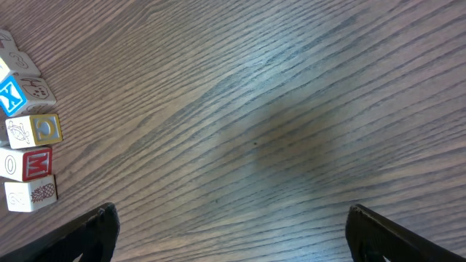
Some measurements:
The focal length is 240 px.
As far as I can tell, the blue-faced cube at (26,95) is 22.0 cm from the camera.
Lining up the fingers on the blue-faced cube at (26,95) means moving them 19.3 cm left and 0.9 cm up.
The red-line drawing at (44,191) lies ahead of the gripper tips, along the gripper axis, by 12.4 cm.
Measured against the claw, the red-line drawing at (44,191) lies left.
